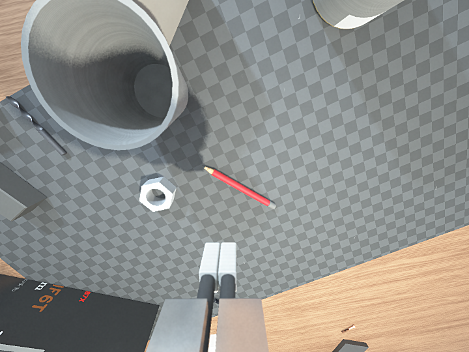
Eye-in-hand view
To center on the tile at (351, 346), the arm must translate right.
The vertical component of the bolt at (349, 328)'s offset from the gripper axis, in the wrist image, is 28.0 cm down.
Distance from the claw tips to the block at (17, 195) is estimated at 22.3 cm.
